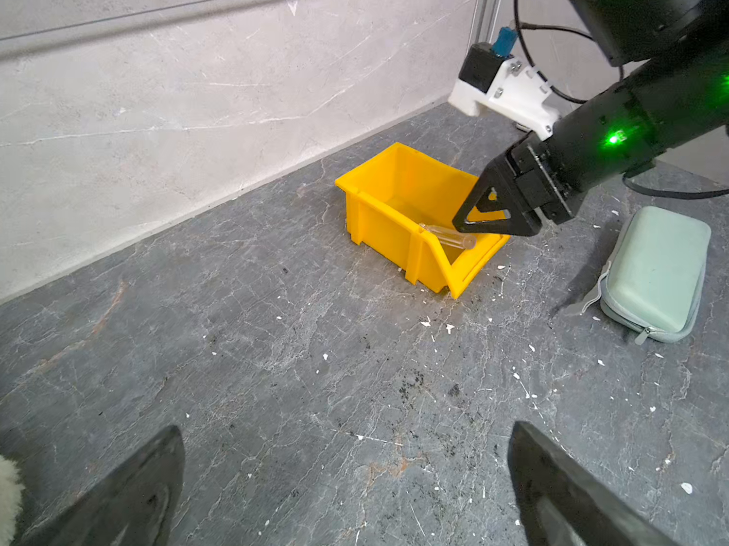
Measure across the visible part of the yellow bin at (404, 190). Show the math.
True span ≈ 12.9 cm
Edge pixels: (387, 258), (452, 167)
Span in pixels = √((452 - 387)² + (258 - 167)²) = 112 px
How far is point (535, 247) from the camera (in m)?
0.428
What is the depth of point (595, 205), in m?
0.481
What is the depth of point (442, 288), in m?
0.372
